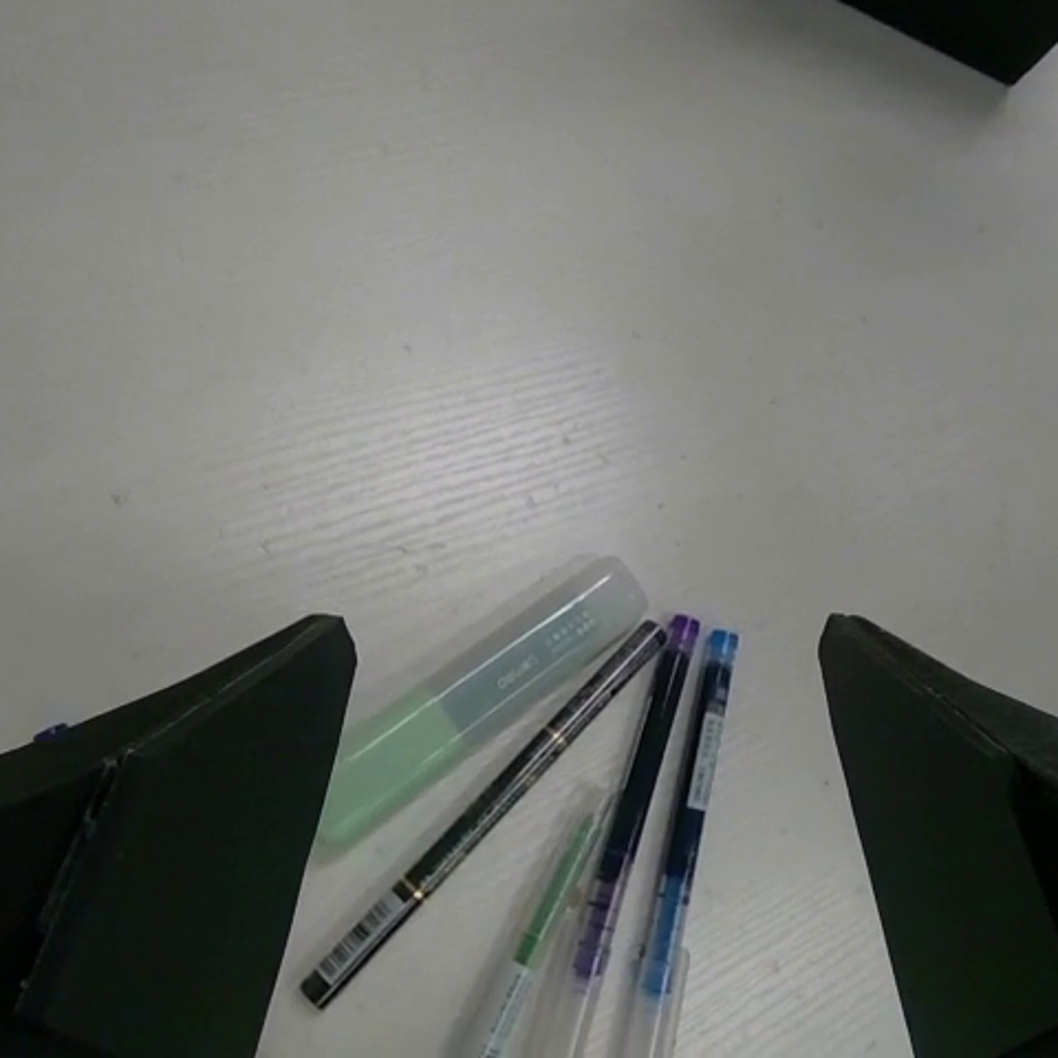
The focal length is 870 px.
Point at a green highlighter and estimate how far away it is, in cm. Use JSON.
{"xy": [393, 754], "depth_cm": 24.5}
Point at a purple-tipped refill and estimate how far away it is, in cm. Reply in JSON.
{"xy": [633, 805], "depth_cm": 26.0}
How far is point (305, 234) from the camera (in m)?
0.276
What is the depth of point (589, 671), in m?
0.272
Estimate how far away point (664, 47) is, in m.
0.347
